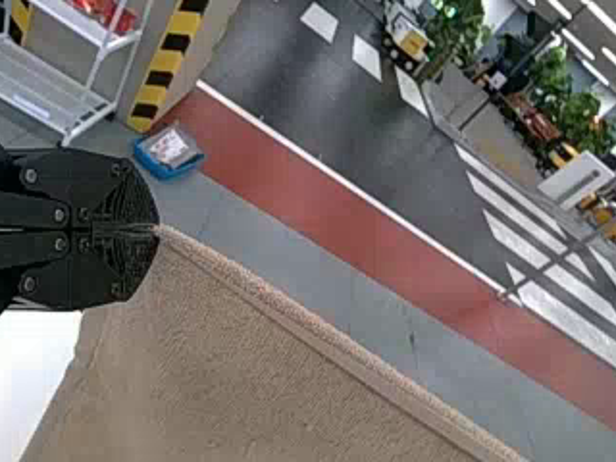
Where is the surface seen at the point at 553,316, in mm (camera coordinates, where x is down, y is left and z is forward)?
(756, -2163, 3714)

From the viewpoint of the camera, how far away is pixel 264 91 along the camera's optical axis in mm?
3391

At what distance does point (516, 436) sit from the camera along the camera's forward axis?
7.242ft

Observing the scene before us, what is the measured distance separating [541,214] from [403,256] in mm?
4672

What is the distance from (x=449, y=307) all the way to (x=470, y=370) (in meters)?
0.463

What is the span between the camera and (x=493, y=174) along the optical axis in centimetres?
638.3

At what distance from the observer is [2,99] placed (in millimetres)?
1628

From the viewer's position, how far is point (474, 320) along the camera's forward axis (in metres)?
2.813

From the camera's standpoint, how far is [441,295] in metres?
2.784

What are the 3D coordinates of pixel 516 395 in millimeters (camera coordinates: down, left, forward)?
(973, -1231, 2480)

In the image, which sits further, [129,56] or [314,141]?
[314,141]

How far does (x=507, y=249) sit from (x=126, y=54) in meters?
3.908

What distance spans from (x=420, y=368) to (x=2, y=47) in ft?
8.077

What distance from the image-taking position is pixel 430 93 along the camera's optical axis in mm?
7717

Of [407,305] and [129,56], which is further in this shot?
[407,305]

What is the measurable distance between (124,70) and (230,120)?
90.0 cm

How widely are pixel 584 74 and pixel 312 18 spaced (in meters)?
5.062

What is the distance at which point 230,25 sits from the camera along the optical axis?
13.090 ft

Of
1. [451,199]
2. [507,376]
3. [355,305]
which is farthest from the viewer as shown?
[451,199]

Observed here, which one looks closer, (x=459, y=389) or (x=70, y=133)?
(x=70, y=133)

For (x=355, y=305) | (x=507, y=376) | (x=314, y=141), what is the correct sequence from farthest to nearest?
(x=314, y=141) → (x=507, y=376) → (x=355, y=305)

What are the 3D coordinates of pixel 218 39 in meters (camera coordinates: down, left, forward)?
(-1.133, 0.530, 2.435)

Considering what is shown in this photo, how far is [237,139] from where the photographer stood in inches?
102.03
